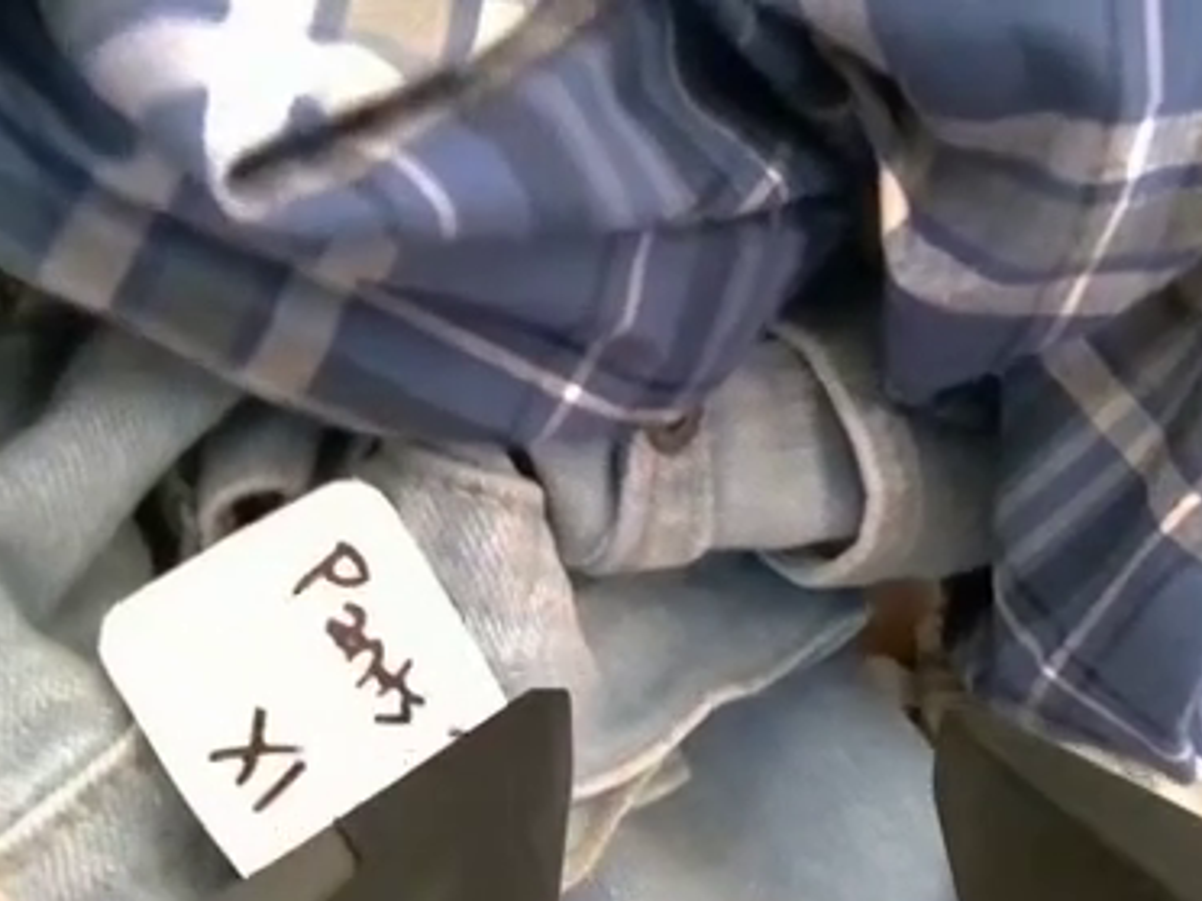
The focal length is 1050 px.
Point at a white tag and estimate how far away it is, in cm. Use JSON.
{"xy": [308, 695], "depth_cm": 12.1}
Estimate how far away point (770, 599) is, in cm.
19.1
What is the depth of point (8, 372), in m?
0.12
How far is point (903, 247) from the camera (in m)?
0.12
